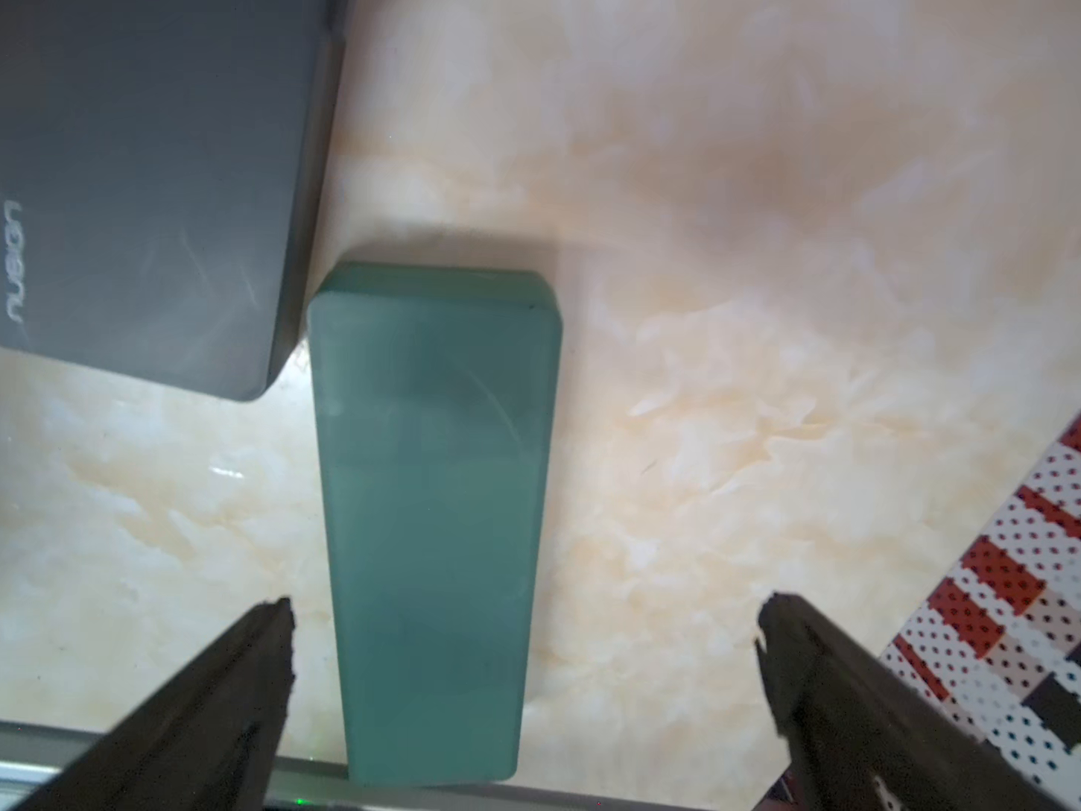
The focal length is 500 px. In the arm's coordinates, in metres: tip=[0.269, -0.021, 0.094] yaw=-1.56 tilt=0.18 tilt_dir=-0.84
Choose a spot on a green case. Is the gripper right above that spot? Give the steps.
Green case: at (438, 505)
Spot straight below the gripper: (498, 467)
Gap right in the image ≈ -0.018 m
Gap up in the image ≈ -0.012 m
Image right, in the arm's axes = (cos(yaw), sin(yaw)) = (cos(-1.56), sin(-1.56)) = (0.011, -1.000)
Image up, in the arm's axes = (-sin(yaw), cos(yaw)) = (1.000, 0.011)
Move = gap right × image right + gap up × image up = -0.018 × (0.011, -1.000) + (-0.012) × (1.000, 0.011) = (-0.012, 0.018) m
Goal = tip + move = (0.269, -0.021) + (-0.012, 0.018) = (0.257, -0.003) m
Length of the move = √((-0.012)² + 0.018²) = 0.022 m
Lined up (within 0.02 m)? 0.022 ≥ 0.02, so no
